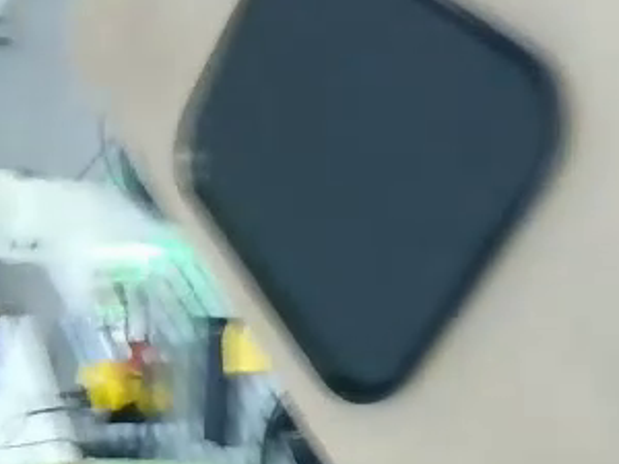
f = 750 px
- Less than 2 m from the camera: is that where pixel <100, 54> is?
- Yes
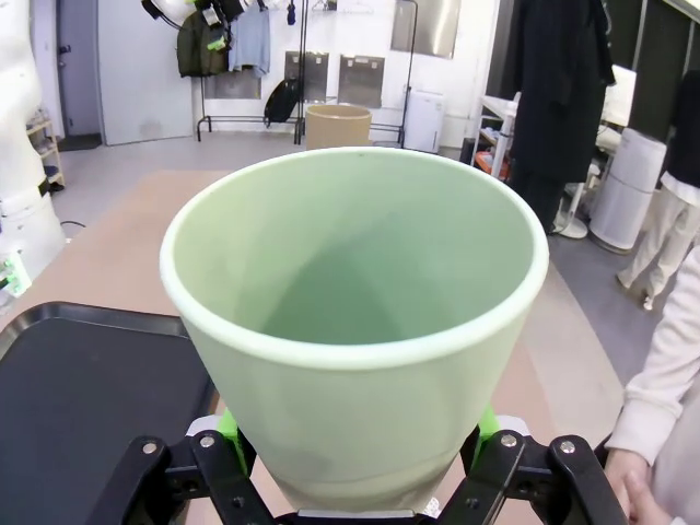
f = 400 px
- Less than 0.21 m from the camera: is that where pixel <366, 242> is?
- Yes
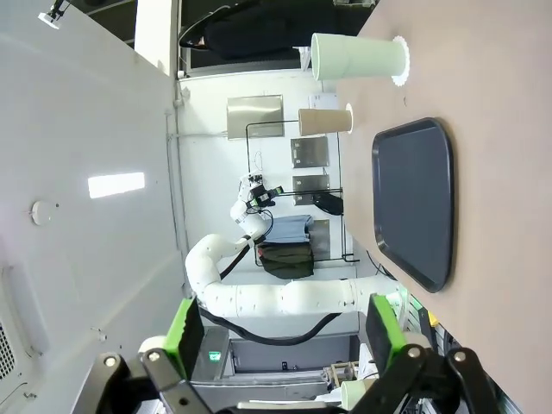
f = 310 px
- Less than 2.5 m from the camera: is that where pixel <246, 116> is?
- No
